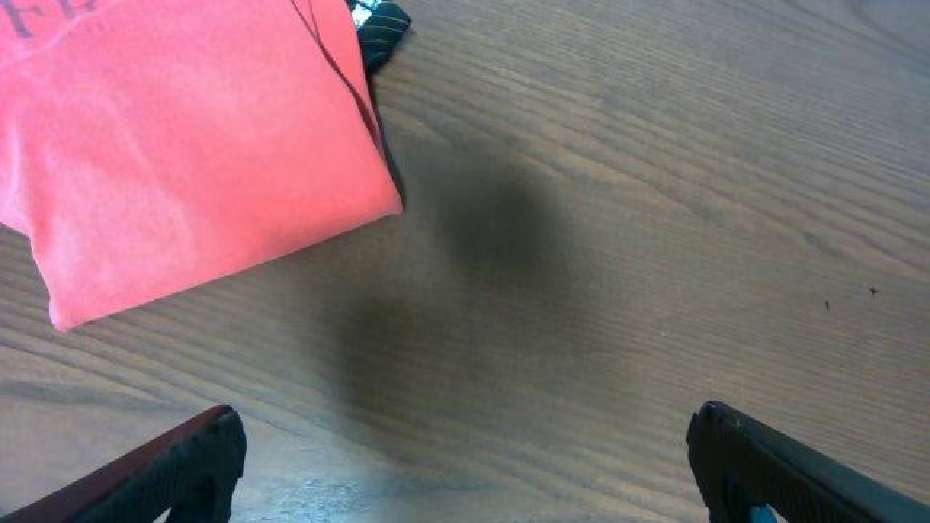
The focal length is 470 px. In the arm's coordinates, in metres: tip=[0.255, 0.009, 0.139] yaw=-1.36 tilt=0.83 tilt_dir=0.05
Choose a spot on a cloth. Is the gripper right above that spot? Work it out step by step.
Cloth: pixel (192, 160)
Going straight down, the gripper lands at: (415, 435)
Gap right in the picture ≈ -0.110 m
Gap up in the picture ≈ 0.117 m
Picture right, in the arm's axes = (cos(yaw), sin(yaw)) = (cos(-1.36), sin(-1.36)) = (0.209, -0.978)
Picture up, in the arm's axes = (-sin(yaw), cos(yaw)) = (0.978, 0.209)
Move = gap right × picture right + gap up × picture up = -0.110 × (0.209, -0.978) + 0.117 × (0.978, 0.209) = (0.091, 0.132) m
New position = tip + move = (0.255, 0.009) + (0.091, 0.132) = (0.346, 0.141) m
Length of the move = √(0.091² + 0.132²) = 0.160 m
Lined up (within 0.02 m)? 0.160 ≥ 0.02, so no
